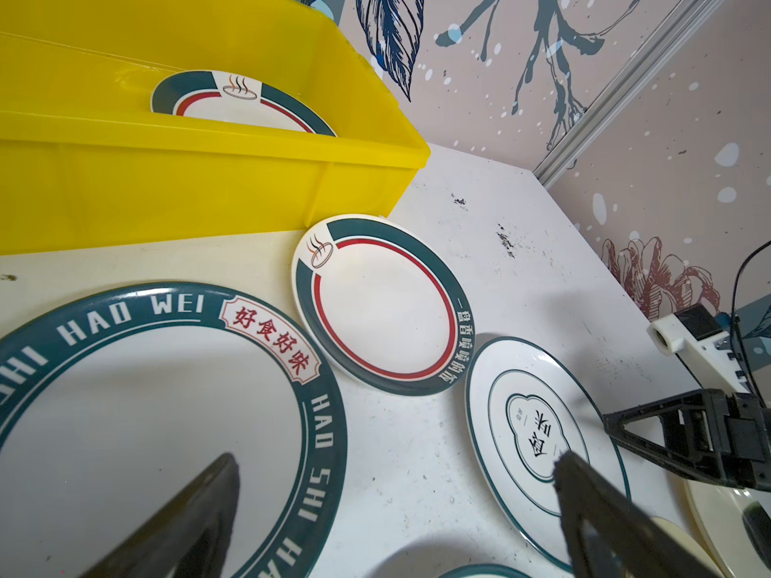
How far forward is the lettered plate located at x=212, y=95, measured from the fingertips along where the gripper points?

Estimated 316mm.

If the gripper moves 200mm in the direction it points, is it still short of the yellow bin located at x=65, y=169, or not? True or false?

false

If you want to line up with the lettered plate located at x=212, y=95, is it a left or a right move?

Going by the photo, left.

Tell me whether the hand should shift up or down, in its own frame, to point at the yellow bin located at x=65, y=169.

It's up.

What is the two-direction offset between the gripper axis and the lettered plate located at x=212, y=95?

Go 181mm to the left and 99mm up.

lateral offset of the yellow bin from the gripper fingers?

Roughly 166mm to the left for the yellow bin.

